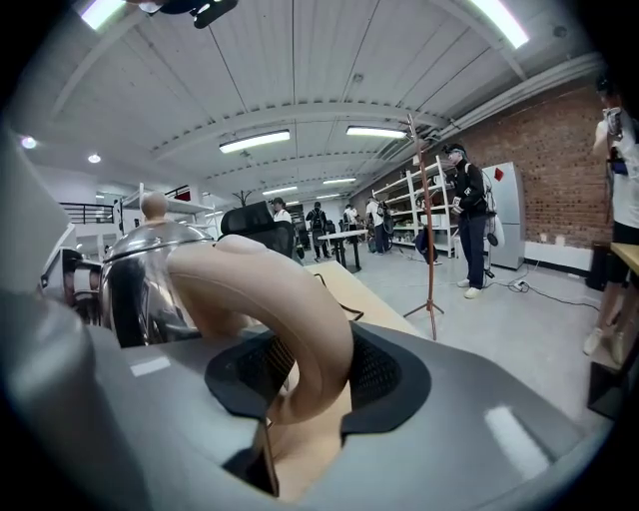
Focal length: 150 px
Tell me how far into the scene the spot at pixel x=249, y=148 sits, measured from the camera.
2510 millimeters
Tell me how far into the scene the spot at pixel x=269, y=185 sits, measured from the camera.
4514 millimeters
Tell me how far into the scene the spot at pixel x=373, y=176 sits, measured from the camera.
4490 millimeters
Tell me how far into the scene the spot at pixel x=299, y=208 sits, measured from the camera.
4720 millimeters
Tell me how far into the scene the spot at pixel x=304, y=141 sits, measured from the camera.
2701 millimeters
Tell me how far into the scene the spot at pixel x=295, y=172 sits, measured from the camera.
4161 millimeters
